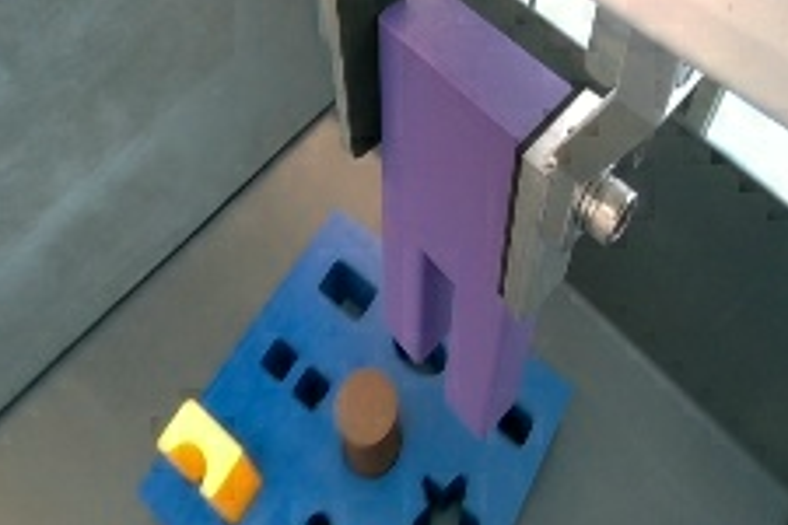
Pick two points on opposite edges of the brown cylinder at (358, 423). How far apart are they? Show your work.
Actual size ≈ 3.8 cm
Endpoints: (337, 426), (396, 420)
Apparent size = √((396 - 337)² + (426 - 420)²) = 59 px
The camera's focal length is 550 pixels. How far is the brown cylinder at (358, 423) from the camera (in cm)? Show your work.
Depth = focal length × actual size / apparent size = 550 × 3.8 / 59 = 35.4 cm
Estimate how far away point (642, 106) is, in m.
0.096
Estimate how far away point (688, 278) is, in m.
0.420
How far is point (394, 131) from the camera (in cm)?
15.1
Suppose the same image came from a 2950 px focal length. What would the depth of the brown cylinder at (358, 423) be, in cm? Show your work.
Depth = focal length × actual size / apparent size = 2950 × 3.8 / 59 = 190.0 cm
